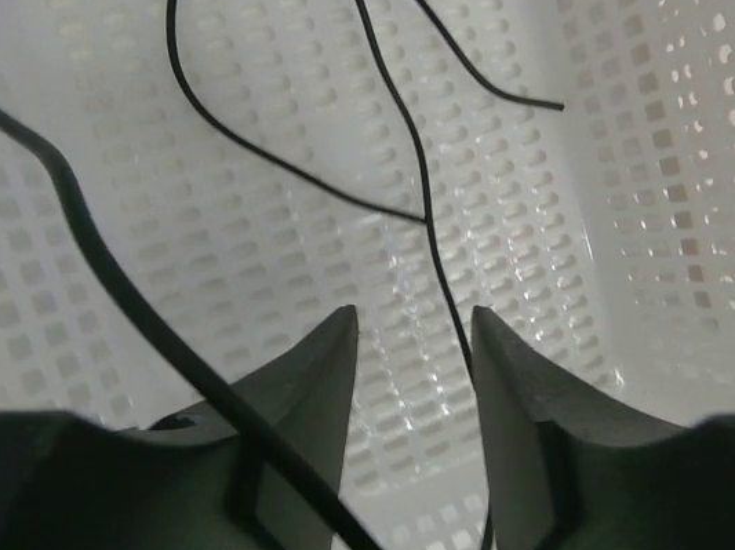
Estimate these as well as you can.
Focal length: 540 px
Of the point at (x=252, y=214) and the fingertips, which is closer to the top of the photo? The point at (x=252, y=214).
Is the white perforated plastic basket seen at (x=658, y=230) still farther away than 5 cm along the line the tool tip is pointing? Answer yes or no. Yes.
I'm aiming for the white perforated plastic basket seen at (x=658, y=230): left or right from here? Right.
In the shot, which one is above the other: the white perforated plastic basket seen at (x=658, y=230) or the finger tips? The white perforated plastic basket seen at (x=658, y=230).
